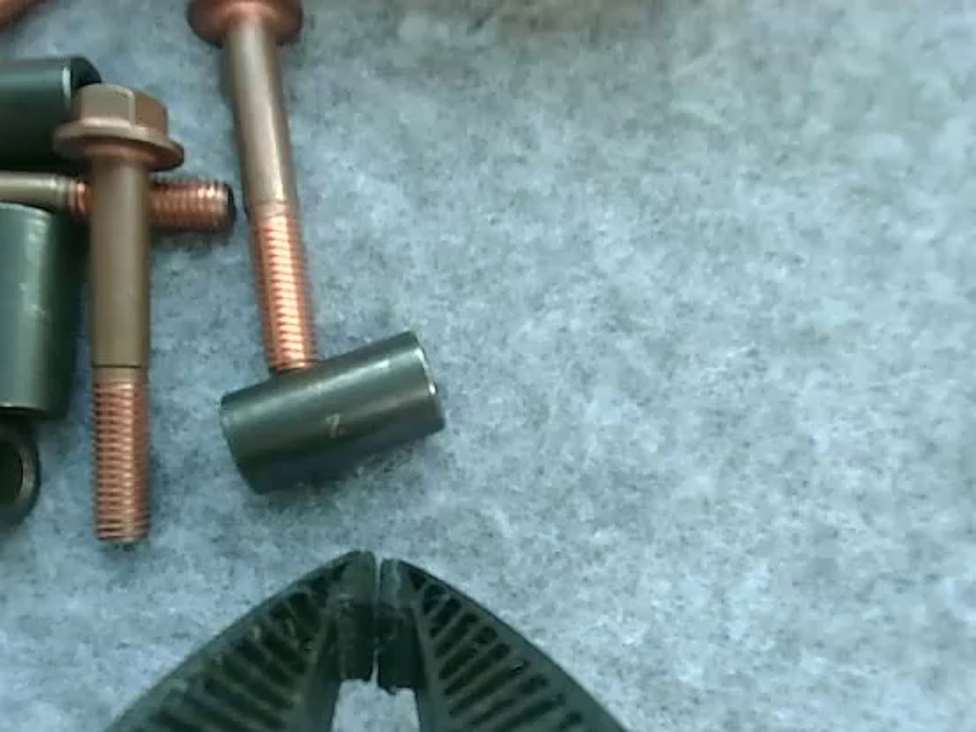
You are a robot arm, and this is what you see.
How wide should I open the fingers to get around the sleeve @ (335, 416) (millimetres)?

roughly 17 mm

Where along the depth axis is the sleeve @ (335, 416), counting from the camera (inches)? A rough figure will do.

roughly 5 in

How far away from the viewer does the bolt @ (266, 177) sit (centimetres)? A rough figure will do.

roughly 14 cm

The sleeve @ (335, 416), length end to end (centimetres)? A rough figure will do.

roughly 3 cm

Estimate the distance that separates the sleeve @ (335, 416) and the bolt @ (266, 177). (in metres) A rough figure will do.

roughly 0.05 m

